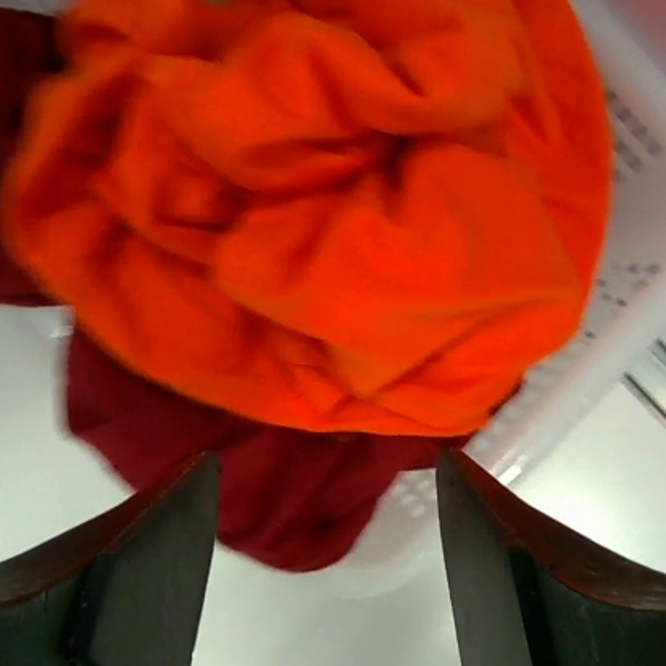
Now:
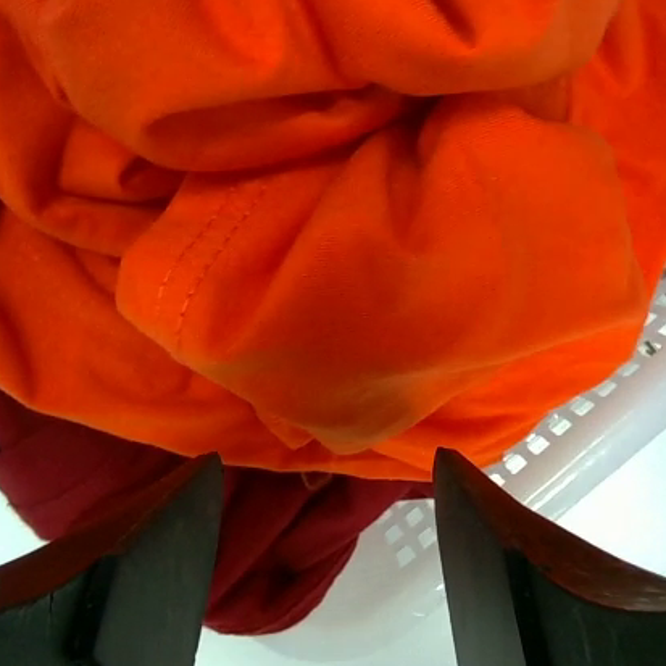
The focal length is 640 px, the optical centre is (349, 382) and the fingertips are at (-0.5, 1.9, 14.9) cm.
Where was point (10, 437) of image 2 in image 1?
[114, 412]
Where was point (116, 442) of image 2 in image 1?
[196, 408]
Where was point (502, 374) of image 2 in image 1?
[475, 340]
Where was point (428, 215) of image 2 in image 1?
[409, 220]
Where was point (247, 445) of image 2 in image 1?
[290, 409]
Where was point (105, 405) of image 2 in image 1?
[193, 373]
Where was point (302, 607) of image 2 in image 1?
[338, 549]
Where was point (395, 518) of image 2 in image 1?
[408, 486]
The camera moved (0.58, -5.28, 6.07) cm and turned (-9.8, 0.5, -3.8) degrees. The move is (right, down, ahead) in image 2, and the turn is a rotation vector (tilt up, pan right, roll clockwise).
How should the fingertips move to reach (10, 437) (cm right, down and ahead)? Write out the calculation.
Same point in image 1: (114, 412)
Lens distortion: small
Without the rotation = (114, 412) rotated by (9.8, -0.5, 3.8) degrees = (108, 286)
Shift in y = 286 − 437 = -151 px
Pixels from centre = 286 − 382 = -96 px
Depth = (focal length × move down − pixels from centre × move ahead) ÷ shift = (640 × (-5.28) − (-96) × 6.07) ÷ (-151) = (-3379.2 − (-582.72)) ÷ (-151) = -2796.48 ÷ (-151) = 18.5 cm
Right of the camera = (x − centre x) × depth ÷ focal length = (10 − 349) × 18.5 ÷ 640 = -9.8 cm
Down from the camera = (y − centre y) × depth ÷ focal length = (437 − 382) × 18.5 ÷ 640 = 1.6 cm
From the fingertips = (right, down, depth) − fingertips = (-9.8, 1.6, 18.5) − (-0.5, 1.9, 14.9) = (-9.3, -0.3, 3.6) cm
Between the fingers? no
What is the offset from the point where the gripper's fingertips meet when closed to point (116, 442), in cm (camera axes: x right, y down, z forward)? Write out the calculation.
Same point in image 1: (196, 408)
Lens distortion: small
Without the rotation = (196, 408) rotated by (9.8, -0.5, 3.8) degrees = (191, 287)
Shift in y = 287 − 442 = -155 px
Pixels from centre = 287 − 382 = -95 px
Depth = (focal length × move down − pixels from centre × move ahead) ÷ shift = (640 × (-5.28) − (-95) × 6.07) ÷ (-155) = (-3379.2 − (-576.65)) ÷ (-155) = -2802.55 ÷ (-155) = 18.1 cm
Right of the camera = (x − centre x) × depth ÷ focal length = (116 − 349) × 18.1 ÷ 640 = -6.6 cm
Down from the camera = (y − centre y) × depth ÷ focal length = (442 − 382) × 18.1 ÷ 640 = 1.7 cm
From the fingertips = (right, down, depth) − fingertips = (-6.6, 1.7, 18.1) − (-0.5, 1.9, 14.9) = (-6.1, -0.2, 3.2) cm
Between the fingers? no
